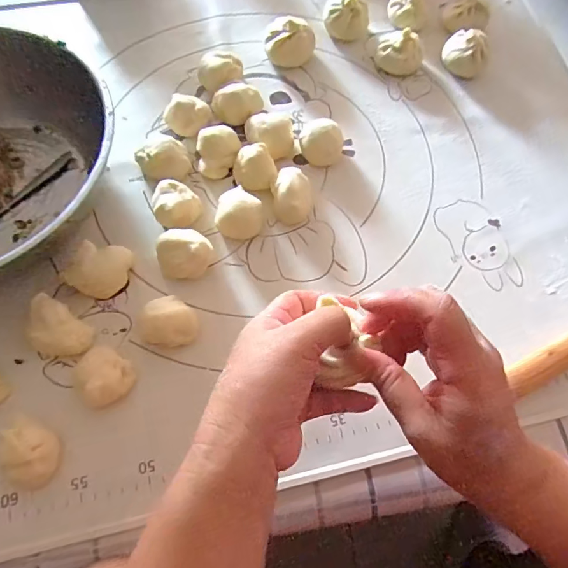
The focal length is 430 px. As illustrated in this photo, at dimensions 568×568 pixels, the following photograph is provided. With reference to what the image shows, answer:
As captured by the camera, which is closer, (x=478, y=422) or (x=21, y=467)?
(x=478, y=422)

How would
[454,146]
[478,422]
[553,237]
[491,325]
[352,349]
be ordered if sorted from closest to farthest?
[478,422]
[352,349]
[491,325]
[553,237]
[454,146]

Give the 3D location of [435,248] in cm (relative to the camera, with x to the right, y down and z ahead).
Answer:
(14.5, -3.3, 41.3)

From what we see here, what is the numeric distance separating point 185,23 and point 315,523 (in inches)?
22.25

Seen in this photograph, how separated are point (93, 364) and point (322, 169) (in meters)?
0.28

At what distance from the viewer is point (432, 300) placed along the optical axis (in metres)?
0.22

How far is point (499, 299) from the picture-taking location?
1.281 ft

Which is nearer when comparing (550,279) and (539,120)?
(550,279)

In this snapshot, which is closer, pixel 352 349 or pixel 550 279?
pixel 352 349

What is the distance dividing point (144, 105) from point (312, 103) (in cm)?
18.5

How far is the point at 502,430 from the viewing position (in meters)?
0.21

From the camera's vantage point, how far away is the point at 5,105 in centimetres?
43.0

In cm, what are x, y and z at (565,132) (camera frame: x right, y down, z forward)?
(30.4, -16.3, 46.7)

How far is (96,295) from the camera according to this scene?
1.245 feet

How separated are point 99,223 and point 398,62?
365 millimetres

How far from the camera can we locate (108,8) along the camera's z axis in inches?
21.63

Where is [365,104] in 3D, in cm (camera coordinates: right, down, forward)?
(9.0, -19.9, 48.8)

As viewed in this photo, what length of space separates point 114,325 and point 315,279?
18.0cm

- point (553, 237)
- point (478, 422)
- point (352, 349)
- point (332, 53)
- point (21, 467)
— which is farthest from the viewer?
point (332, 53)

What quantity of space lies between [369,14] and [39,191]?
0.43 m

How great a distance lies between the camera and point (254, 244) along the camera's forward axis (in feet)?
1.35

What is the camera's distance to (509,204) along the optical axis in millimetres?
431

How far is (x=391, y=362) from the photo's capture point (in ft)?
0.81
